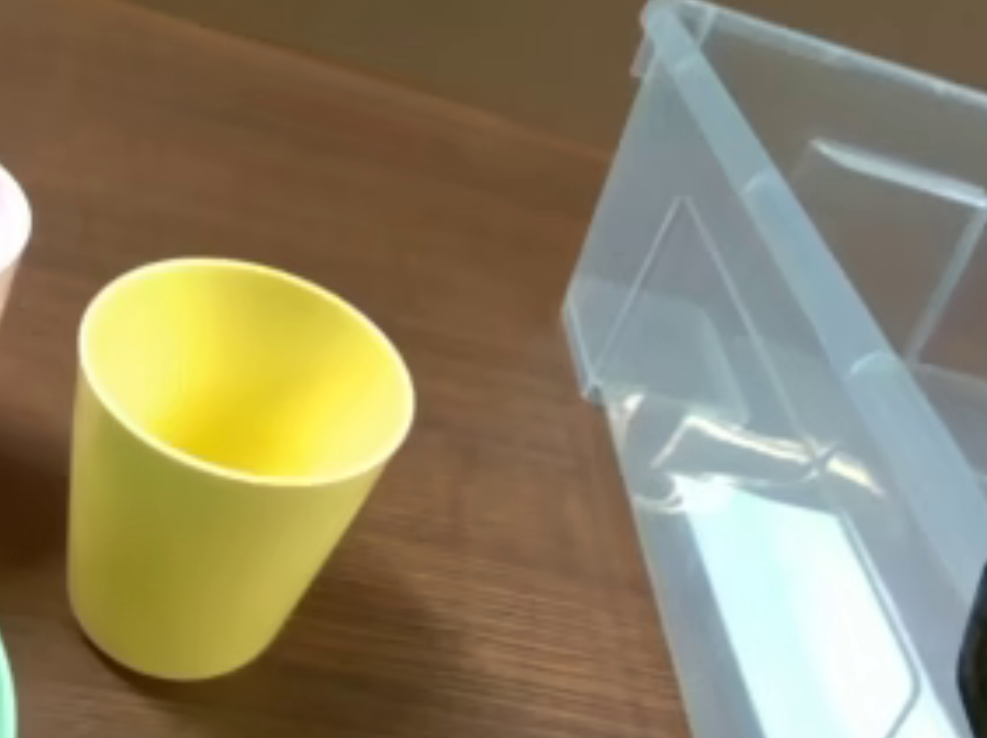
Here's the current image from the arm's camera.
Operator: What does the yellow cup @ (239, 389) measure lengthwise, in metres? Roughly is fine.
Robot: About 0.10 m, I think.
